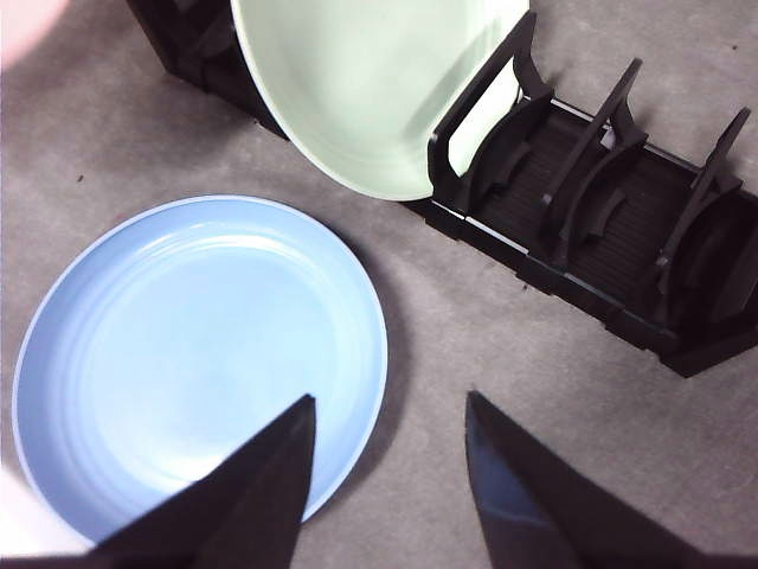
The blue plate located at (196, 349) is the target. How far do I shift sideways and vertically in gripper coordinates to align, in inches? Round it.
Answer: left by 4 inches, down by 3 inches
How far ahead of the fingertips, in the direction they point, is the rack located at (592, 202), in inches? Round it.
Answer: 8 inches
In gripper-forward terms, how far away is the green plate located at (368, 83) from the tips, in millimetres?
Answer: 219 millimetres
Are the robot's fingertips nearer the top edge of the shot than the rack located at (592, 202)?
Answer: no
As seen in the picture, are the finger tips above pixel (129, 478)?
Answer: yes
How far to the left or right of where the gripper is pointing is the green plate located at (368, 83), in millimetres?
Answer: left by 12 millimetres
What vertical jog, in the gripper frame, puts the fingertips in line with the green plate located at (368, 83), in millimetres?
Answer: up by 68 millimetres
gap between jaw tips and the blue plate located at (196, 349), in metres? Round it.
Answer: 0.22 metres
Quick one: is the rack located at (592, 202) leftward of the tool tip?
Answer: no
